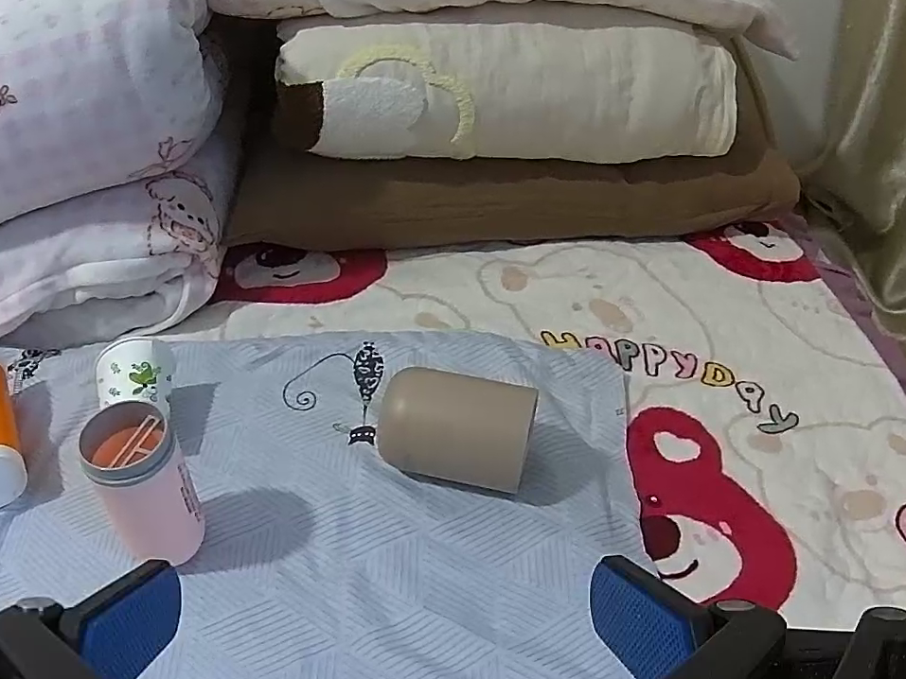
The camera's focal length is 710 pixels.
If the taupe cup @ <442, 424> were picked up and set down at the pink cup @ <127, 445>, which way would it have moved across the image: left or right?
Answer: Left.
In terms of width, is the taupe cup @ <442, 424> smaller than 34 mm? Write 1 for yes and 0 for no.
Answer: 0
